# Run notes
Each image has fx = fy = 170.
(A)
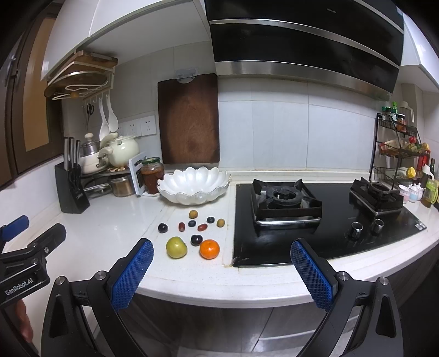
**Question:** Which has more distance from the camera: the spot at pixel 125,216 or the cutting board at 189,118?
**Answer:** The cutting board at 189,118 is deeper.

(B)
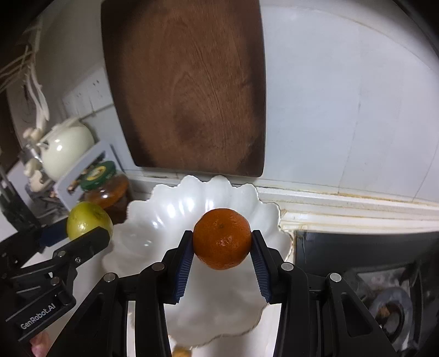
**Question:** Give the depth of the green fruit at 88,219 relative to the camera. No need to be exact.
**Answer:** Approximately 11 centimetres.

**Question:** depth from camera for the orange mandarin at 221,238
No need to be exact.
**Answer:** The orange mandarin at 221,238 sits about 10 centimetres away.

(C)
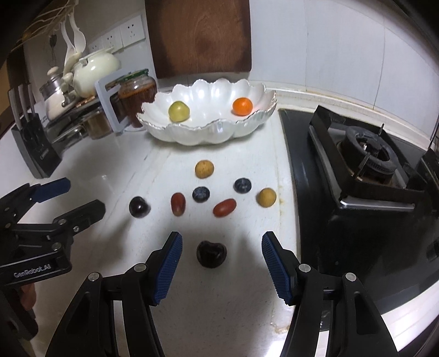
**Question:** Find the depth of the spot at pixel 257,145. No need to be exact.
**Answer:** It's about 29 centimetres away.

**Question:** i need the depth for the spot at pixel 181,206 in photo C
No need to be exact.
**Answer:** Roughly 20 centimetres from the viewpoint.

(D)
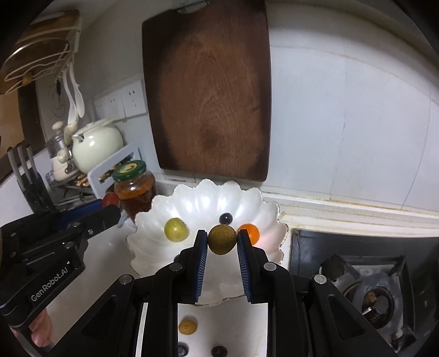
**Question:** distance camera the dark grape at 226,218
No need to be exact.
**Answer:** Its depth is about 35 centimetres.

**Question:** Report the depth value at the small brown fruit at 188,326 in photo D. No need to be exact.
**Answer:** 18 centimetres from the camera.

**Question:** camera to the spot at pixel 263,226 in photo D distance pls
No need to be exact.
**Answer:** Roughly 32 centimetres from the viewpoint.

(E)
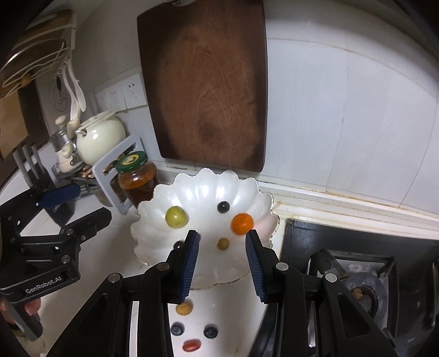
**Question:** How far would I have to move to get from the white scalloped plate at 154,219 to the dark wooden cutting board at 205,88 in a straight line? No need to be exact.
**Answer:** I'd say 29 centimetres.

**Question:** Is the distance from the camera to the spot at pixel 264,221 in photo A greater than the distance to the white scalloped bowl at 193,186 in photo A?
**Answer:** No.

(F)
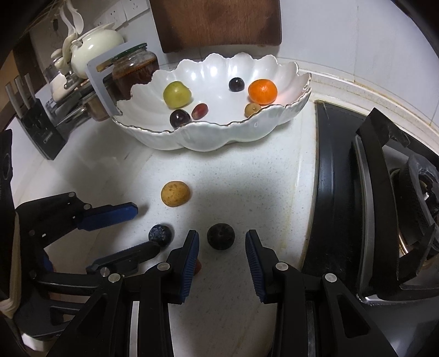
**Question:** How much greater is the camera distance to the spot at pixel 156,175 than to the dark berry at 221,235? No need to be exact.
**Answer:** Depth difference is 7 centimetres.

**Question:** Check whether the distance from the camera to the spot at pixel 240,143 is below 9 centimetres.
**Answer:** No.

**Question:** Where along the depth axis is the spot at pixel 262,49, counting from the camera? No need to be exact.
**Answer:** Looks like 25 centimetres.

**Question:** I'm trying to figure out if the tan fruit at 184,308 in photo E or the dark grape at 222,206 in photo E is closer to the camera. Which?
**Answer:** The tan fruit, I think.

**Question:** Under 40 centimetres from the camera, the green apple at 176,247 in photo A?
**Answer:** Yes.

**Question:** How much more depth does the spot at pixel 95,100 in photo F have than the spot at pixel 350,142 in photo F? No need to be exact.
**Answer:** About 12 centimetres further away.

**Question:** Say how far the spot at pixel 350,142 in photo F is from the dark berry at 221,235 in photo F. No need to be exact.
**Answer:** Best guess: 21 centimetres.

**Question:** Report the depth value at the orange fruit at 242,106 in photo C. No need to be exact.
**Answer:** Its depth is about 33 centimetres.

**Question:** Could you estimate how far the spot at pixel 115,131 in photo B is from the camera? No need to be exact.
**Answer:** It's 32 centimetres away.

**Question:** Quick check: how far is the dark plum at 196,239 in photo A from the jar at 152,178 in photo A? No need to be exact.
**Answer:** I'd say 38 centimetres.

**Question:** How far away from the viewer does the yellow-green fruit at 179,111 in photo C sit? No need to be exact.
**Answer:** It's 33 centimetres away.

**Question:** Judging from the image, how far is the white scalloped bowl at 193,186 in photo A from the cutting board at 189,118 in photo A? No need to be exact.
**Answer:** About 29 centimetres.

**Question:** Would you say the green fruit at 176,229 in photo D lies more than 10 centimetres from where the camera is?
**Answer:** Yes.

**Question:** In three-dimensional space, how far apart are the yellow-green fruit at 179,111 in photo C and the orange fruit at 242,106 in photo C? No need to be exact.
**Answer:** Roughly 14 centimetres in a straight line.

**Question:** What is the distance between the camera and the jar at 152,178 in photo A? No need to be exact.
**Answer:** Its depth is about 65 centimetres.

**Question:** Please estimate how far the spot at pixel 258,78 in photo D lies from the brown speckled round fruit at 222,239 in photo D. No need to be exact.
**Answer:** I get 25 centimetres.

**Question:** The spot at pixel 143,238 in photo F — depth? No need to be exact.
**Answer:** About 15 centimetres.

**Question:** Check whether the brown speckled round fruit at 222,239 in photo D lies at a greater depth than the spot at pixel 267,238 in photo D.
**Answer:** No.

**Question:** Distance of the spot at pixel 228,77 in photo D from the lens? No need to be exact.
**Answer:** I'd say 25 centimetres.

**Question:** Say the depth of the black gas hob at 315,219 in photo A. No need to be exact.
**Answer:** It's 43 centimetres away.

